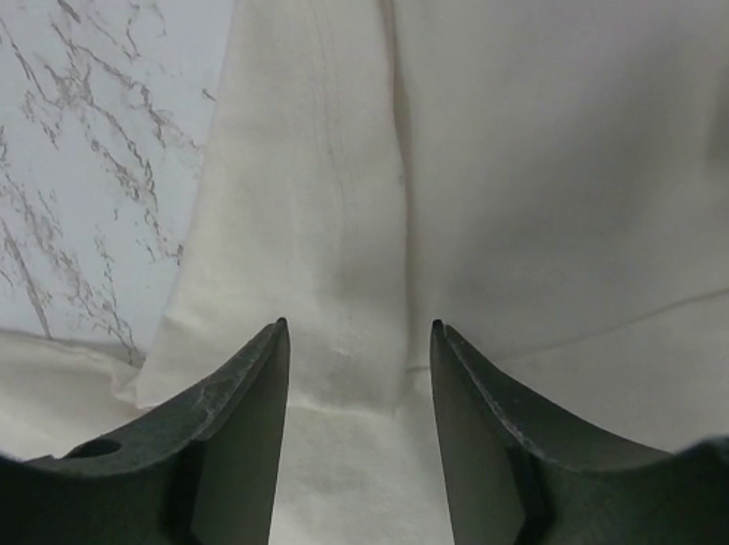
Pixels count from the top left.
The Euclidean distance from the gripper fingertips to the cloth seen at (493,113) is 6.5 cm.
